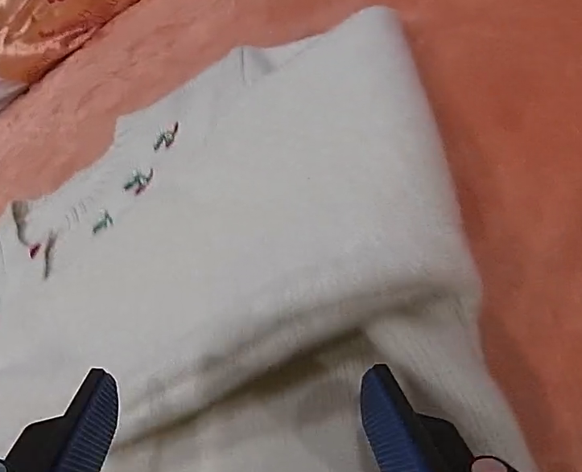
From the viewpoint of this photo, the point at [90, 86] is 0.512 m away.
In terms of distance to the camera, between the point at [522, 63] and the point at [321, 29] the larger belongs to the point at [321, 29].
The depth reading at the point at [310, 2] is 0.313 m.
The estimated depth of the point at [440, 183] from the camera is 0.144 m.
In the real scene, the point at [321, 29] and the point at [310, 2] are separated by 0.049 m, point to point.
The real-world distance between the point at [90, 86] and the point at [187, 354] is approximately 0.455 m.
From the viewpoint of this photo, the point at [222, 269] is 0.173 m away.
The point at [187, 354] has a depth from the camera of 0.156 m.
